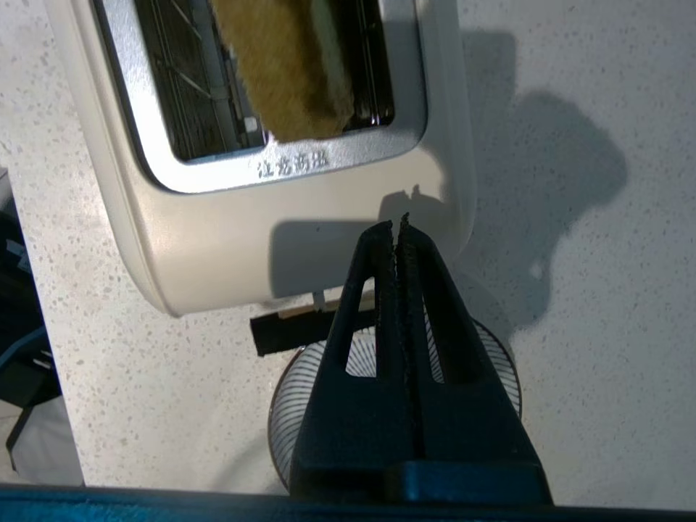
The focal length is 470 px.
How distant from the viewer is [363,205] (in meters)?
0.159

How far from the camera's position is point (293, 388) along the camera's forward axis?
0.301 m

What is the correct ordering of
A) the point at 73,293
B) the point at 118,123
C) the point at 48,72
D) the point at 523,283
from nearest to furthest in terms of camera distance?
1. the point at 118,123
2. the point at 48,72
3. the point at 73,293
4. the point at 523,283

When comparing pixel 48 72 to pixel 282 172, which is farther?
pixel 48 72

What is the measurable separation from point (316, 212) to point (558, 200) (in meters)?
0.256

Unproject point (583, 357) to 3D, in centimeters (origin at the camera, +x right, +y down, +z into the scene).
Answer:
(19.4, 7.9, 38.1)

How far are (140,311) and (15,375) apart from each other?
91.3 centimetres

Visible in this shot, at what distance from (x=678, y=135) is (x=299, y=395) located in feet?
1.114

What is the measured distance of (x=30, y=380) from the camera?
100.2 cm

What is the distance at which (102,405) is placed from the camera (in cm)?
32.9

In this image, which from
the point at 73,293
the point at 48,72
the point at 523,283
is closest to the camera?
the point at 48,72

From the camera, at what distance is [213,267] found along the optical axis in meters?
0.156

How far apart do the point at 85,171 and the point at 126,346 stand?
120 millimetres

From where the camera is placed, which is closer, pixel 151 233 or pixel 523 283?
pixel 151 233

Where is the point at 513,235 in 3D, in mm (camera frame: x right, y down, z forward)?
(124, -19, 348)

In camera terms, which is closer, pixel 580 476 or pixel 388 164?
pixel 388 164

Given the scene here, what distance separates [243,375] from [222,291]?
19.6 cm

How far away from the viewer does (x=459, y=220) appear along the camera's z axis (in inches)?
6.54

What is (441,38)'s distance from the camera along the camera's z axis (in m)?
0.156

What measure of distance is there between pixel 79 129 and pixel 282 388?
0.205 m

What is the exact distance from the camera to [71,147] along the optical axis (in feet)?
0.930

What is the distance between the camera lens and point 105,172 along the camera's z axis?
0.148 meters

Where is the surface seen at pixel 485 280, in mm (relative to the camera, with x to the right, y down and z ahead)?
(104, 15, 354)
